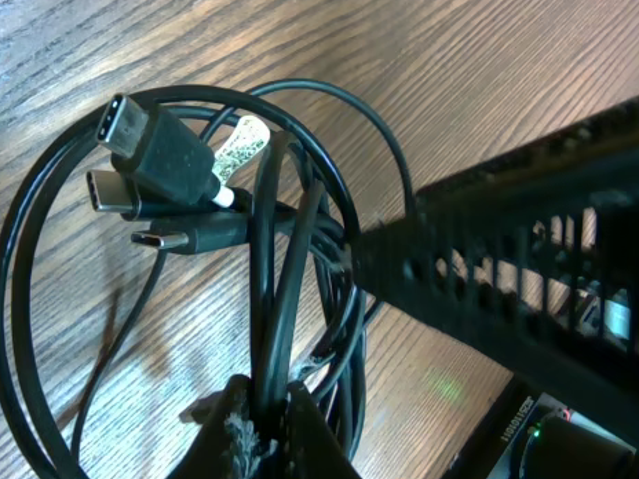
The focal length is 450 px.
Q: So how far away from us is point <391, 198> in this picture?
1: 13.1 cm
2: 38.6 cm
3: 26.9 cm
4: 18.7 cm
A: 3
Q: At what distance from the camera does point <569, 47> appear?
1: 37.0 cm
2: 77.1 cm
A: 1
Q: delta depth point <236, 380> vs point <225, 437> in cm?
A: 2.2 cm
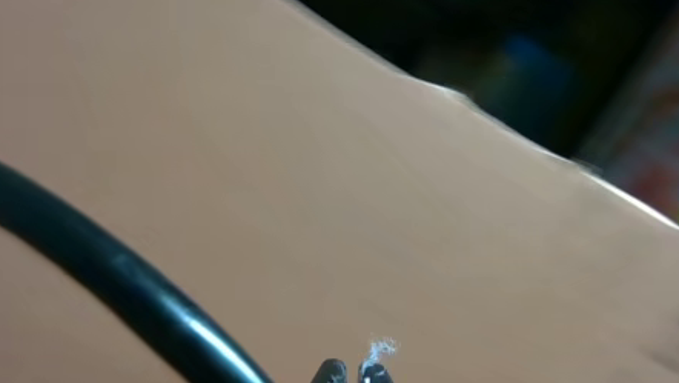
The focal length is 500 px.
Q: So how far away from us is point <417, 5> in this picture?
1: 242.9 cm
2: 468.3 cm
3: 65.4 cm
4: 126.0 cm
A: 1
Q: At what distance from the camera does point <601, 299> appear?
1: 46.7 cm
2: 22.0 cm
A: 1
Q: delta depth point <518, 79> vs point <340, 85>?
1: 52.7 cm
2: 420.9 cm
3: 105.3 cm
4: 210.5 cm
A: 4
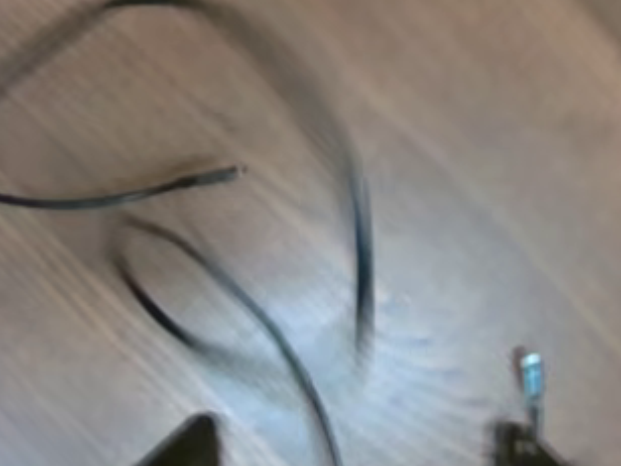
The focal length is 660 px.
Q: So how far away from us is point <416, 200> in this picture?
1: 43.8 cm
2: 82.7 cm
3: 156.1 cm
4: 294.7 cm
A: 1
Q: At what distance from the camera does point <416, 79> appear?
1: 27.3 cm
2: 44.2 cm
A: 2
